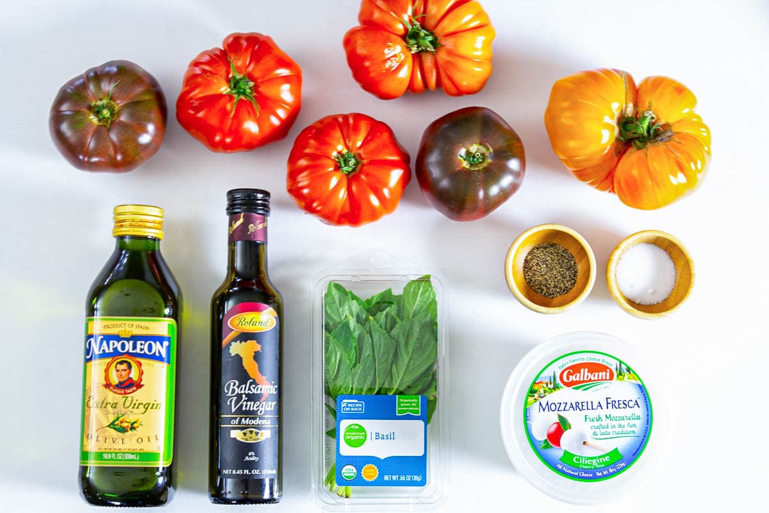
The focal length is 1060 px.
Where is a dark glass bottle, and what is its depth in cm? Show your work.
Position in the image: (245, 363)
Opposite edges: (245, 502), (247, 188)
Size in pixels = √((247 - 245)² + (502 - 188)²) = 314 px
Actual size ≈ 21.9 cm
Depth = focal length × actual size / size in pixels = 1060 × 21.9 / 314 = 73.9 cm
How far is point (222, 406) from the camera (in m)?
0.742
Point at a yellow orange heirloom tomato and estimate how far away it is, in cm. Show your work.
Position in the image: (629, 135)
Opposite edges: (550, 100), (704, 169)
Size in pixels = √((704 - 550)² + (169 - 100)²) = 169 px
Actual size ≈ 11.9 cm
Depth = focal length × actual size / size in pixels = 1060 × 11.9 / 169 = 74.6 cm
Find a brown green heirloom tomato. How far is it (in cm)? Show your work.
Position in the image: (108, 118)
Opposite edges: (56, 143), (162, 92)
Size in pixels = √((162 - 56)² + (143 - 92)²) = 118 px
Actual size ≈ 8.5 cm
Depth = focal length × actual size / size in pixels = 1060 × 8.5 / 118 = 76.4 cm
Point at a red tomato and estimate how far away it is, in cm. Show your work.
Position in the image: (241, 93)
Opposite edges: (182, 126), (296, 63)
Size in pixels = √((296 - 182)² + (126 - 63)²) = 130 px
Actual size ≈ 9.3 cm
Depth = focal length × actual size / size in pixels = 1060 × 9.3 / 130 = 75.8 cm
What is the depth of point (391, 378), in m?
0.758
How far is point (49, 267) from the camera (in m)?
0.802
